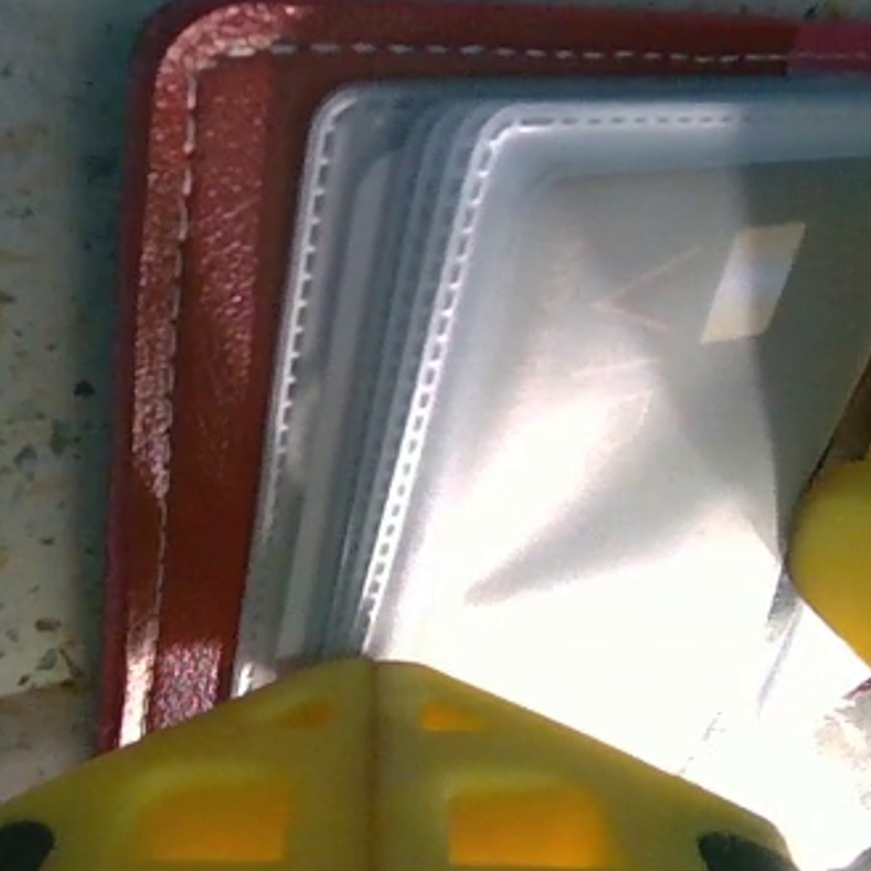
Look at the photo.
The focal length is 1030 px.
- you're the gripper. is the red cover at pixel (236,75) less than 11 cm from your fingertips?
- yes
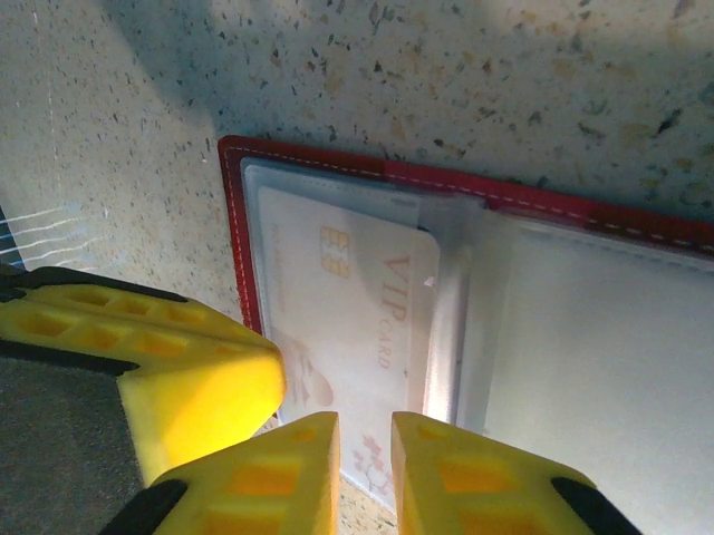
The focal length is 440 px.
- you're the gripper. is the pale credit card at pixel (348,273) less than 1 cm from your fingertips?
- no
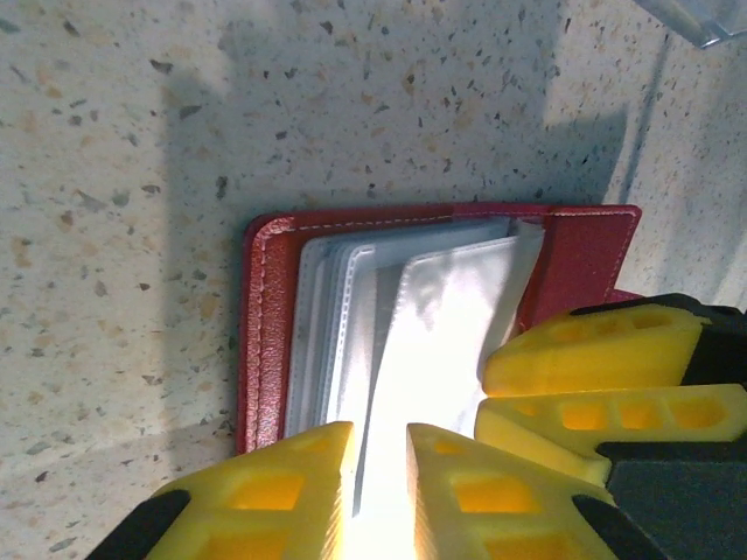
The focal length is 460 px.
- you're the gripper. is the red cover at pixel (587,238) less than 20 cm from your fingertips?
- yes
